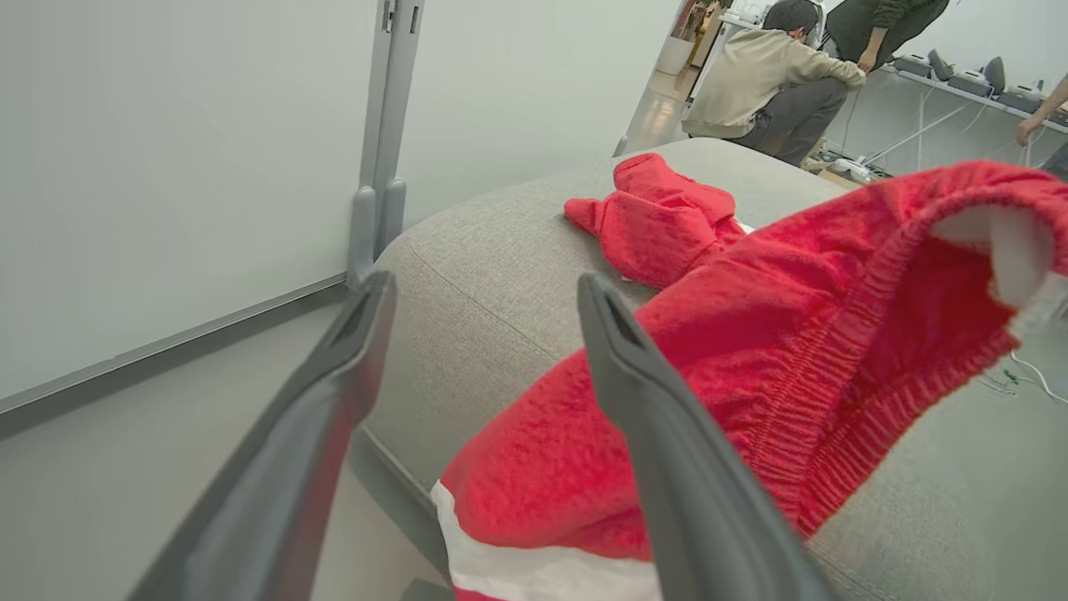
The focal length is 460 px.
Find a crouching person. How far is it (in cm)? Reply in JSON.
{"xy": [761, 82], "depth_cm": 186.1}
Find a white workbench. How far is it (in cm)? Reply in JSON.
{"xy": [929, 82], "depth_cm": 236.4}
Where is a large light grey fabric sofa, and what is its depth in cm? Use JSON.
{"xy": [491, 260], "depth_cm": 41.3}
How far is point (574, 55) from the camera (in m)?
0.958
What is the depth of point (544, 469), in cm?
20.9
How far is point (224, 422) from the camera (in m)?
0.574
